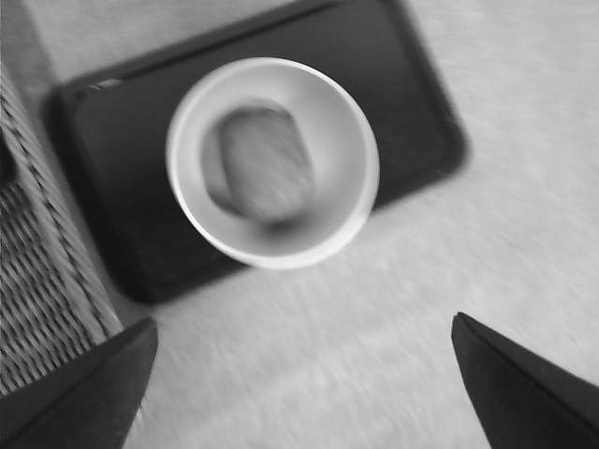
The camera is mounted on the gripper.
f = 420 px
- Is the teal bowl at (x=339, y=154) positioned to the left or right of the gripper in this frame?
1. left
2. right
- 2.
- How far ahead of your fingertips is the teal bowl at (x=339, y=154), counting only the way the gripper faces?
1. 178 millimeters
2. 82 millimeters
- 1.
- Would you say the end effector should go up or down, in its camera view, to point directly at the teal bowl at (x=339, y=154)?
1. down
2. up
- 2.
